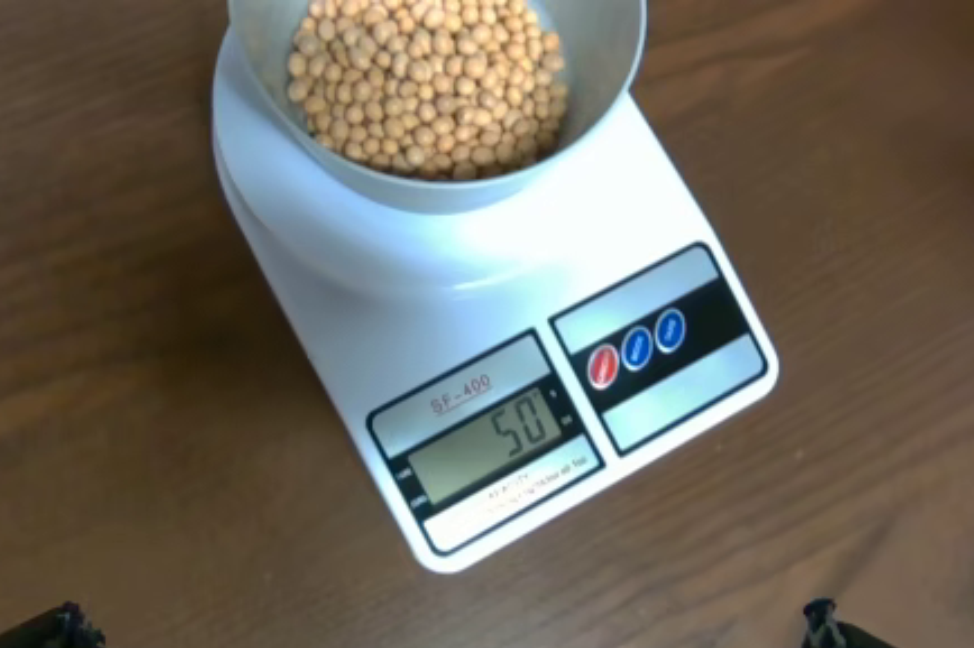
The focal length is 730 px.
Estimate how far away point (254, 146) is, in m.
0.239
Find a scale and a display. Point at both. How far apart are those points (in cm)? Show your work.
Scale: pixel (528, 328), depth ≈ 25.7 cm
Display: pixel (508, 436), depth ≈ 25.3 cm
Offset in the image plane ≈ 3.8 cm
Depth offset = 25.7 - 25.3 = 0.4 cm
Straight-line distance = √(offset in the image plane² + depth offset²) = √(3.8² + 0.4²) = 3.8 cm
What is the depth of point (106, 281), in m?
0.269
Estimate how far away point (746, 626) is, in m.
0.267
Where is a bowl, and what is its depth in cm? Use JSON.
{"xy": [598, 75], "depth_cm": 23.0}
